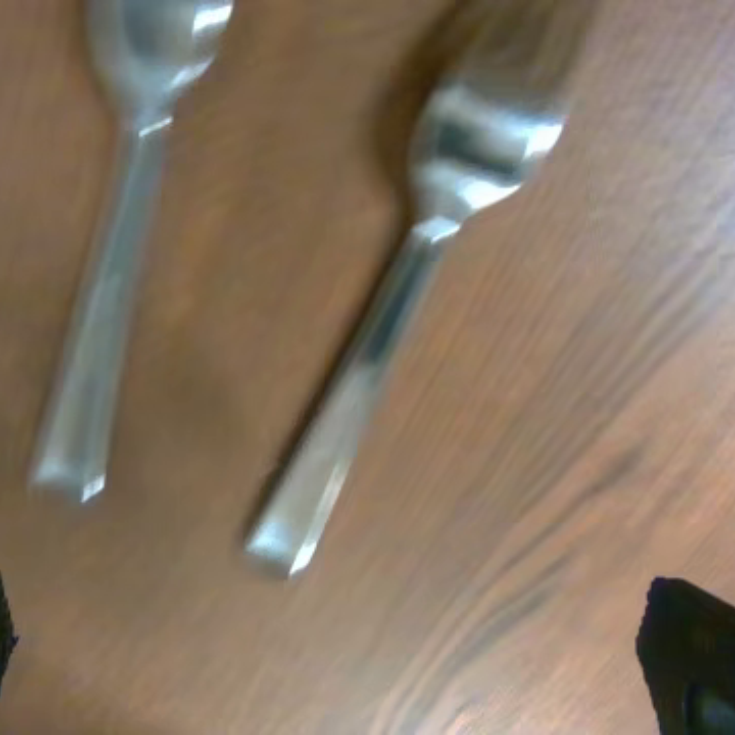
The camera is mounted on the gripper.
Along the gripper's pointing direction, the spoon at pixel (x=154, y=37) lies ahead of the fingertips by 4.5 in.
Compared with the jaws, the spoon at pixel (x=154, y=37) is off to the left.
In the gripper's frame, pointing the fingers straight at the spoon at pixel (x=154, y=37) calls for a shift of 1.7 in to the left and 3.0 in up.
